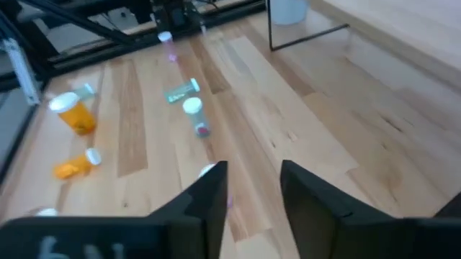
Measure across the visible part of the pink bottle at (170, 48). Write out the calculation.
True size ≈ 6.5 cm
Edges: (162, 31), (176, 58)
Size in the image = √((176 − 162)² + (58 − 31)²) = 30 px
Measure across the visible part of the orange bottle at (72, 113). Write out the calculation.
True size ≈ 4.1 cm
Edges: (65, 122), (82, 103)
Size in the image = √((82 − 65)² + (122 − 103)²) = 25 px
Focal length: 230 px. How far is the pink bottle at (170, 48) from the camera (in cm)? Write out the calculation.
Depth = focal length × true size / size in the image = 230 × 6.5 / 30 = 49.8 cm
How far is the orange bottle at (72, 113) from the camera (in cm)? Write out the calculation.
Depth = focal length × true size / size in the image = 230 × 4.1 / 25 = 37.7 cm
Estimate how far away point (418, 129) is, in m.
0.311
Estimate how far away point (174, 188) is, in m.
0.313
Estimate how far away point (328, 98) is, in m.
0.378
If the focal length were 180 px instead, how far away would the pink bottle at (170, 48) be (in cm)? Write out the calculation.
Depth = focal length × true size / size in the image = 180 × 6.5 / 30 = 39.0 cm
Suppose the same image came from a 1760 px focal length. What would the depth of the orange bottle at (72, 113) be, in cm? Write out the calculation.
Depth = focal length × true size / size in the image = 1760 × 4.1 / 25 = 288.6 cm
